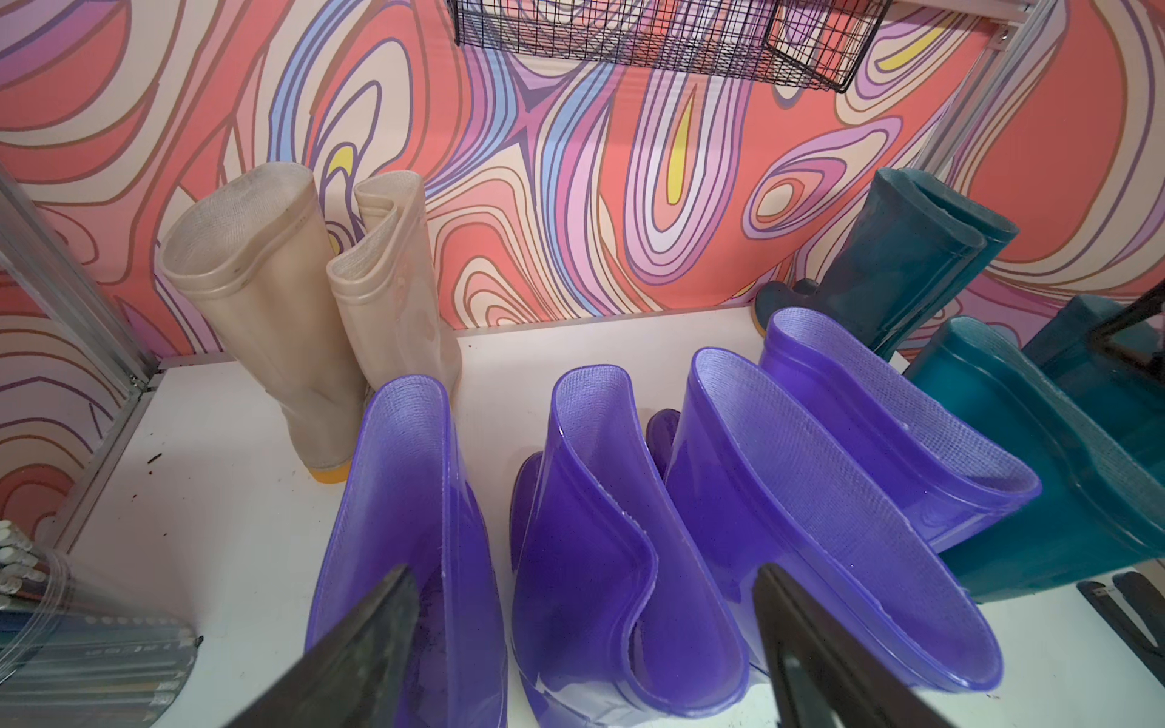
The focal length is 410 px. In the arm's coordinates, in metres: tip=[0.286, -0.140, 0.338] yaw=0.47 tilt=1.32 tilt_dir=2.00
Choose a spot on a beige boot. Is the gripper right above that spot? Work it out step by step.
Beige boot: at (244, 249)
Going straight down, the gripper lands: below the picture
Offset right in the picture ≈ -0.216 m
Offset up in the picture ≈ 0.205 m
Picture right, in the arm's axes = (cos(yaw), sin(yaw)) = (cos(0.47), sin(0.47)) = (0.892, 0.453)
Picture up, in the arm's axes = (-sin(yaw), cos(yaw)) = (-0.453, 0.892)
Move = offset right * picture right + offset up * picture up = -0.216 * (0.892, 0.453) + 0.205 * (-0.453, 0.892) = (-0.286, 0.085) m
New position = tip + move = (0.286, -0.140) + (-0.286, 0.085) = (0.000, -0.055) m
Length of the move = sqrt((-0.286)^2 + 0.085^2) = 0.298 m
Lined up (within 0.02 m)? 0.298 >= 0.02, so no
